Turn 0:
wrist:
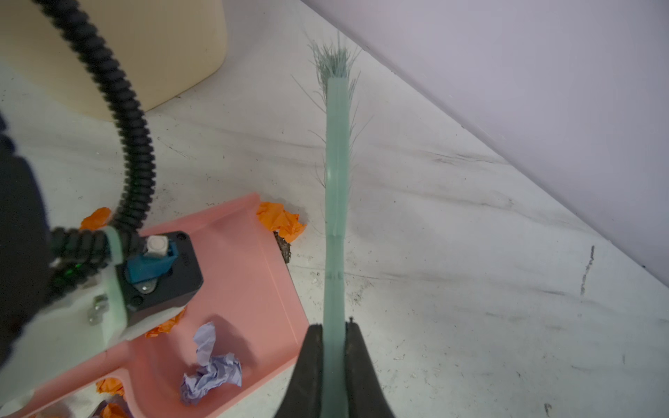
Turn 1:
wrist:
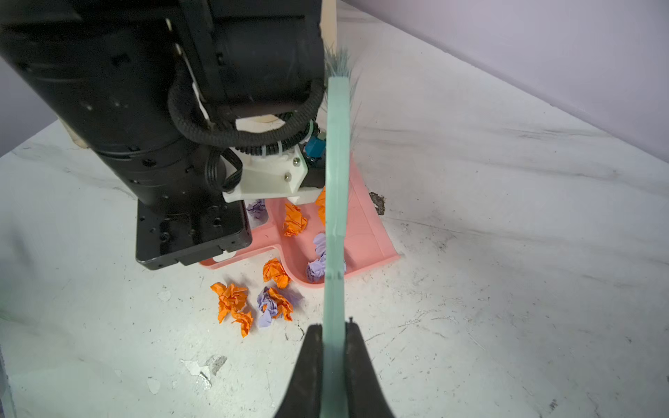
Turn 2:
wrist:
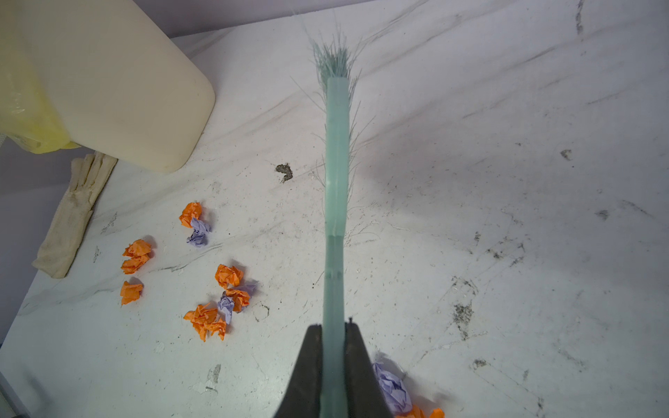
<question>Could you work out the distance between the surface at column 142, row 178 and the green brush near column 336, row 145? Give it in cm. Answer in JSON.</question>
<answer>{"answer_cm": 49.3}</answer>
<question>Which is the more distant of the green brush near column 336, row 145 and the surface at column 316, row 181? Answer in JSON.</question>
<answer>{"answer": "surface at column 316, row 181"}</answer>
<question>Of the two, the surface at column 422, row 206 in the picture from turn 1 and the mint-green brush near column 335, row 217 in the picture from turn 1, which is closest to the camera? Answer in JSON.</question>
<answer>{"answer": "mint-green brush near column 335, row 217 in the picture from turn 1"}</answer>
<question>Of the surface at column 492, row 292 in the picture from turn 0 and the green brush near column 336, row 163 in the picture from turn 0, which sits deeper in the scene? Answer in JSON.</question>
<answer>{"answer": "surface at column 492, row 292 in the picture from turn 0"}</answer>
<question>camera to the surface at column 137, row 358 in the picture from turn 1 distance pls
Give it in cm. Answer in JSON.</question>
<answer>{"answer_cm": 25.9}</answer>
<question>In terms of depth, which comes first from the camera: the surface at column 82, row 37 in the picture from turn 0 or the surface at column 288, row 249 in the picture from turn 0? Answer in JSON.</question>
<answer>{"answer": "surface at column 82, row 37 in the picture from turn 0"}</answer>
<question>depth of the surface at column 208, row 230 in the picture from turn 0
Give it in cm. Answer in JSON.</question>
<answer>{"answer_cm": 22.6}</answer>
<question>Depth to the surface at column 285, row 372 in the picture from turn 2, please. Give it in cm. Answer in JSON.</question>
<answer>{"answer_cm": 25.1}</answer>
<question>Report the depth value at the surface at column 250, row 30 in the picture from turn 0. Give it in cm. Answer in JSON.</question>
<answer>{"answer_cm": 31.1}</answer>
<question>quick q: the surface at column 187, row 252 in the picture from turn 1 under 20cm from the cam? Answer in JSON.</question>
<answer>{"answer": true}</answer>
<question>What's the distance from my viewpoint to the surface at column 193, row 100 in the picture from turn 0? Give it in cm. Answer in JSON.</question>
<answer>{"answer_cm": 26.6}</answer>
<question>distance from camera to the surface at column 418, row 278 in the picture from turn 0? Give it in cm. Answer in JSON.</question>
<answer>{"answer_cm": 24.8}</answer>
